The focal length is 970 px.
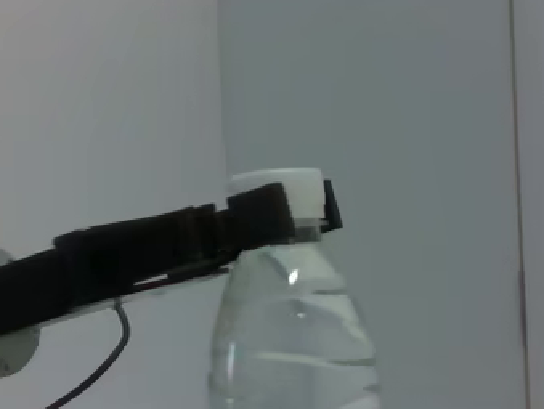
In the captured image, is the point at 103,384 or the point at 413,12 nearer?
the point at 413,12

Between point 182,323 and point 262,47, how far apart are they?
0.28 m

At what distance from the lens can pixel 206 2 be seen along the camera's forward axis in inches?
38.36

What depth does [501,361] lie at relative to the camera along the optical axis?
0.68 m

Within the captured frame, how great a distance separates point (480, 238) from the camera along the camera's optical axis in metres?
0.69

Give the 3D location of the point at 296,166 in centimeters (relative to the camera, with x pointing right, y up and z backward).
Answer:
(2.2, 3.5, -87.6)

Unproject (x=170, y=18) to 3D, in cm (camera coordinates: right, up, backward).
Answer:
(-9.9, 18.2, -95.1)

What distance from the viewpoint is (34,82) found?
2.855 feet

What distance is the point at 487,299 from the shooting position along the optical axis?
2.246 ft

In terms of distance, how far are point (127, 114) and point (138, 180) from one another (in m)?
0.06

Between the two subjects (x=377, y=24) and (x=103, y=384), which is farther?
(x=103, y=384)

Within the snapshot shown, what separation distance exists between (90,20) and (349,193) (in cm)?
29.7

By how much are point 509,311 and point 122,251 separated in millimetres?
397

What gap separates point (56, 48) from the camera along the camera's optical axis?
0.88 metres

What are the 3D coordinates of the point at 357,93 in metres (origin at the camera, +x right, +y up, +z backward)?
(0.070, 0.091, -0.799)

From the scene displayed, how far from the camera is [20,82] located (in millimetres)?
862

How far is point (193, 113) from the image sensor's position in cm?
96.2

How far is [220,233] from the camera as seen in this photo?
13.19 inches

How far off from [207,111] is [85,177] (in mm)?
148

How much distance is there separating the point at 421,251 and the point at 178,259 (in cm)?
43.0

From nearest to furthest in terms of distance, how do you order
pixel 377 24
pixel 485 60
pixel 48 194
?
pixel 485 60 → pixel 377 24 → pixel 48 194

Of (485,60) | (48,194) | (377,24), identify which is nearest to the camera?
(485,60)

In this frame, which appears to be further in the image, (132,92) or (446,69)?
(132,92)
